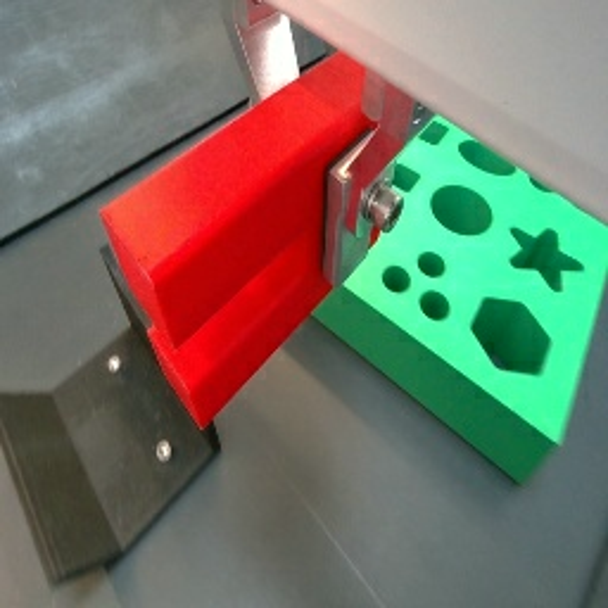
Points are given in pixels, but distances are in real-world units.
distance between the point at column 27, row 412 and the point at column 426, row 283 - 29.6 cm.
the point at column 169, row 400 distance from the point at column 295, row 376 - 9.8 cm.
the point at column 96, row 381 camera range - 28.9 cm.
spatial distance the point at column 96, row 381 to the point at column 533, row 210 - 37.9 cm.
the point at column 295, row 376 distance to camera - 29.8 cm.
nearer of the point at column 302, row 564 and the point at column 426, row 283 - The point at column 302, row 564.
the point at column 27, row 412 range from camera - 25.8 cm.
